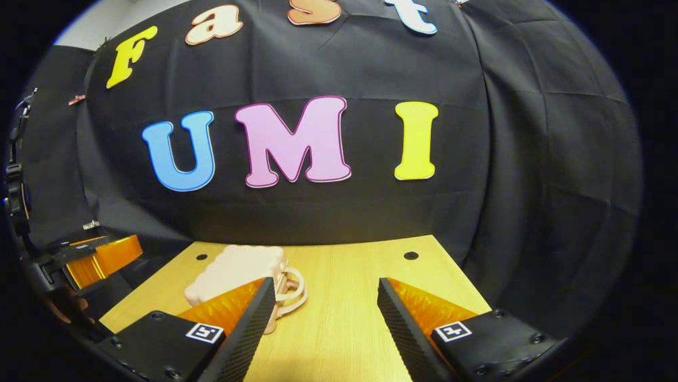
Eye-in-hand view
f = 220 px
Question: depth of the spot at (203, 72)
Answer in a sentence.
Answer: Relative to the camera, the spot at (203, 72) sits at a depth of 53.2 cm.

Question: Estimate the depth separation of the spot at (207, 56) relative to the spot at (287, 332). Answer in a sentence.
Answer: Relative to the camera, the spot at (207, 56) is deeper than the spot at (287, 332) by 8.7 cm.

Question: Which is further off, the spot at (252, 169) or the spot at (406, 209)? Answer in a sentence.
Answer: Ranking the spot at (252, 169) and the spot at (406, 209) by depth, the farther comes out as the spot at (406, 209).

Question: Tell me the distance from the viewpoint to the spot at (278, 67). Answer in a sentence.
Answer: The depth of the spot at (278, 67) is 57.6 cm.

